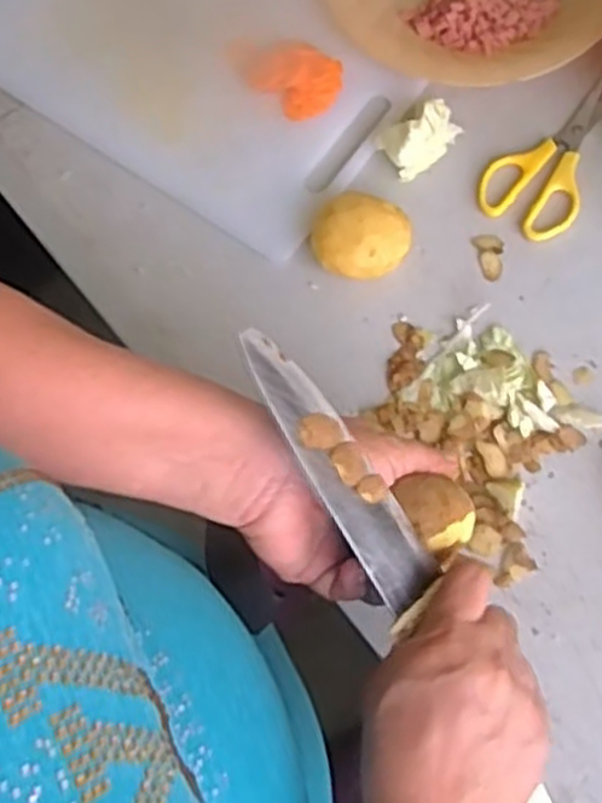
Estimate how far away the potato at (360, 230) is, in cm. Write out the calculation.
Edges: (308, 236), (412, 235)
Real size ≈ 7.0 cm
Apparent size = √((412 - 308)² + (236 - 235)²) = 104 px
Focal length ≈ 850 px
Distance from the camera = focal length · real size / apparent size = 850 · 7.0 / 104 = 57.2 cm
